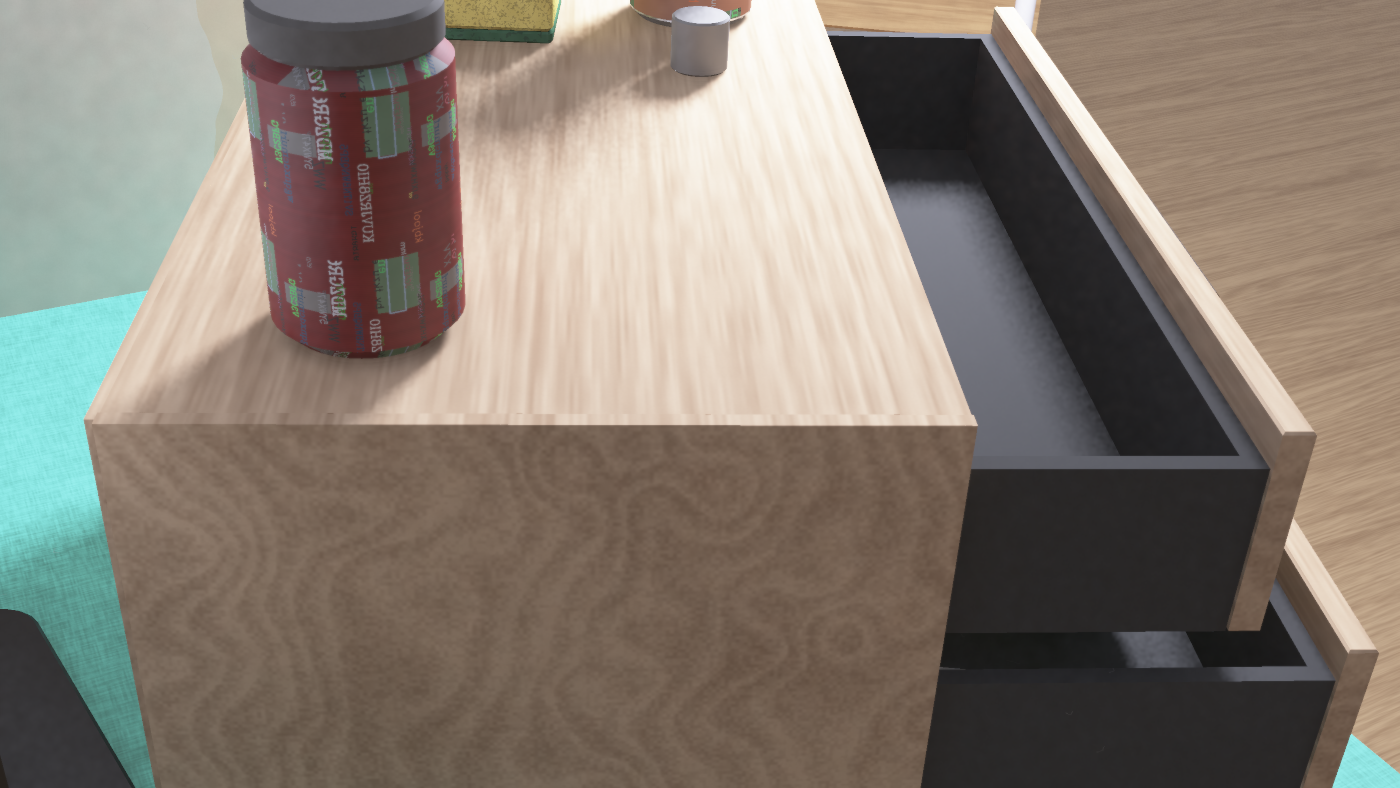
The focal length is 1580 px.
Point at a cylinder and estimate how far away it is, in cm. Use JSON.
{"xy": [699, 41], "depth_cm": 76.7}
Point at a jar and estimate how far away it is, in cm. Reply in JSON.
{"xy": [356, 171], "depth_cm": 49.4}
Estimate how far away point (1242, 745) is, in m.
0.616
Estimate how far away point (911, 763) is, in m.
0.594
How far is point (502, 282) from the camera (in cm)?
58.7
